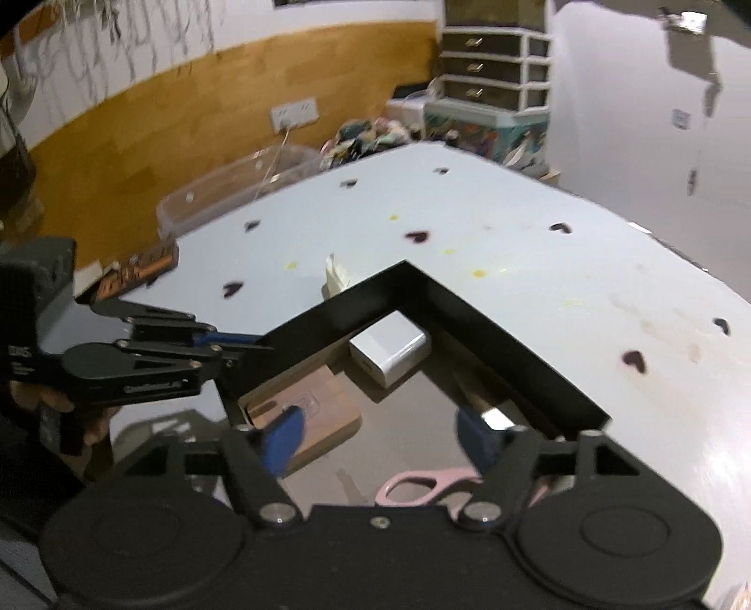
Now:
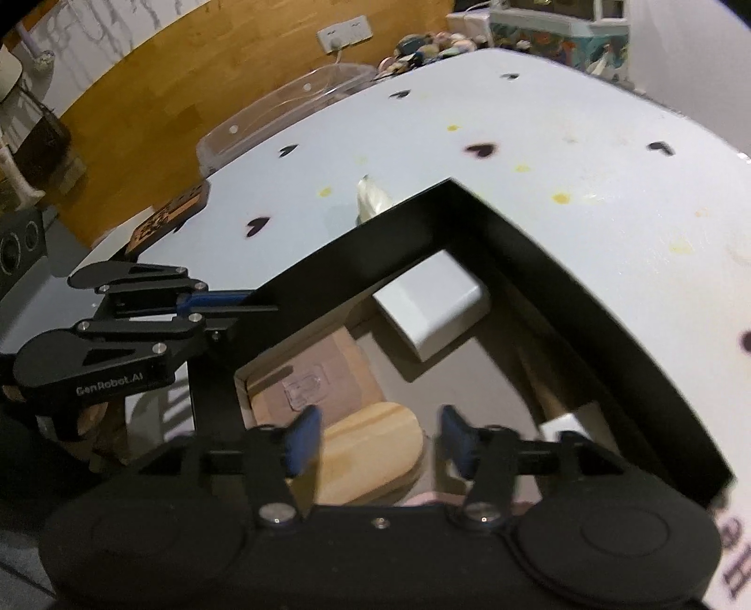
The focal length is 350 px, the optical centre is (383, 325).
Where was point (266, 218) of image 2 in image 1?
[240, 283]
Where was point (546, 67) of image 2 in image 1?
[471, 162]
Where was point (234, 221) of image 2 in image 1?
[209, 283]
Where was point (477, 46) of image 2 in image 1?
[410, 135]
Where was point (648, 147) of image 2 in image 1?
[550, 228]
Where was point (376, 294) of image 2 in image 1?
[351, 341]
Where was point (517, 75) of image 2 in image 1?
[446, 170]
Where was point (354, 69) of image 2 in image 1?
[303, 153]
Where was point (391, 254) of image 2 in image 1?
[362, 312]
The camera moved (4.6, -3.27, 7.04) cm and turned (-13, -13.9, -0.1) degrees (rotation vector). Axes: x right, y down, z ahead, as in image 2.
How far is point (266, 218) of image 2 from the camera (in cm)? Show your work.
Match in image 1: (240, 283)
Lens distortion: too large to triangulate
Depth by eye ≈ 33.8 cm
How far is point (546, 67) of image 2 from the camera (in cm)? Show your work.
Match in image 1: (471, 162)
Lens distortion: too large to triangulate
Depth by eye ≈ 38.0 cm
